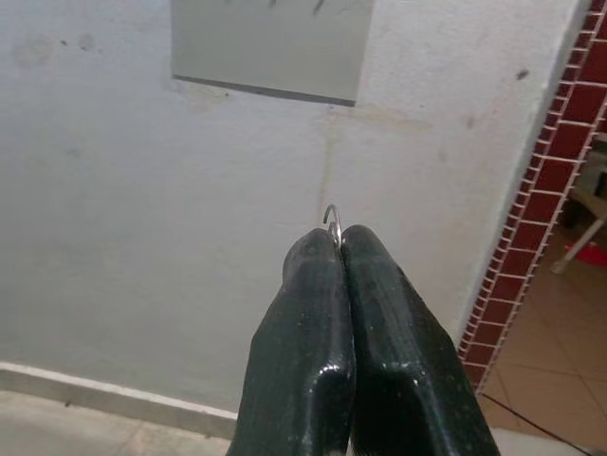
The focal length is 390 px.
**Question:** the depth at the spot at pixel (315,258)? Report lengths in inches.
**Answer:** 3.0

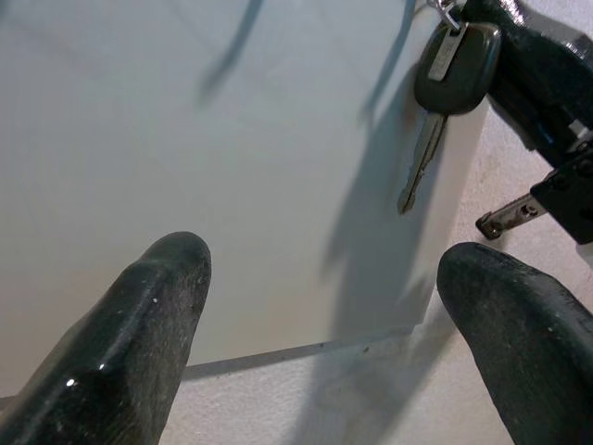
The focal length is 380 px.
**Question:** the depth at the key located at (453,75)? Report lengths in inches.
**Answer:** 5.9

